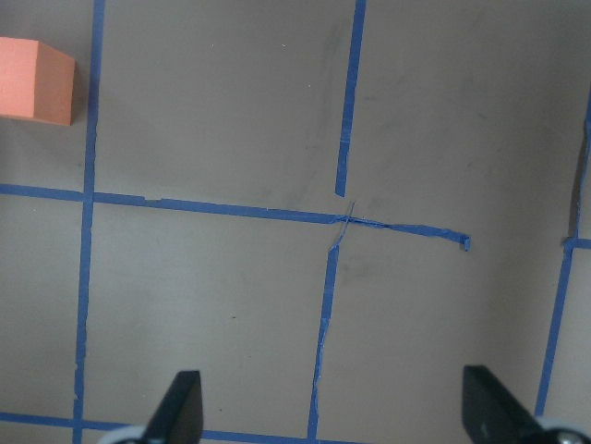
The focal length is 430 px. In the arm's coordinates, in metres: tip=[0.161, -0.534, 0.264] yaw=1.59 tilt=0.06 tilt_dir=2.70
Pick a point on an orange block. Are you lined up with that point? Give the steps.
Orange block: pixel (35, 71)
Spot straight below the gripper: (304, 266)
Gap right in the image ≈ -0.220 m
Gap up in the image ≈ 0.177 m
Image right, in the arm's axes = (cos(yaw), sin(yaw)) = (cos(1.59), sin(1.59)) = (-0.019, 1.000)
Image up, in the arm's axes = (-sin(yaw), cos(yaw)) = (-1.000, -0.019)
Move = gap right × image right + gap up × image up = -0.220 × (-0.019, 1.000) + 0.177 × (-1.000, -0.019) = (-0.173, -0.223) m
New position = tip + move = (0.161, -0.534) + (-0.173, -0.223) = (-0.012, -0.757) m
Distance to move = √((-0.173)² + (-0.223)²) = 0.282 m
Lined up (within 0.02 m)? 0.282 ≥ 0.02, so no
